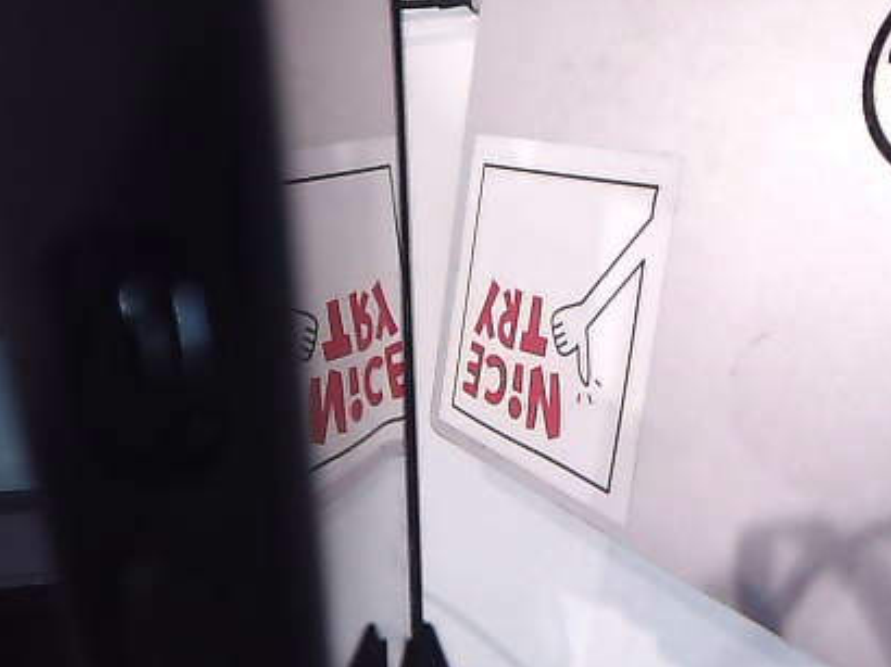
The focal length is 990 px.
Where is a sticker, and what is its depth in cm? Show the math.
Pixel: (566, 224)
Opposite edges: (528, 472), (576, 149)
Span in pixels = sqrt((576 - 528)^2 + (472 - 149)^2) = 327 px
Actual span ≈ 8.9 cm
Depth = focal length * actual span / span in pixels = 990 * 8.9 / 327 = 26.9 cm
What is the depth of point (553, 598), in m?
0.295
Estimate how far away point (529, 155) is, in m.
0.280
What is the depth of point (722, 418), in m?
0.216
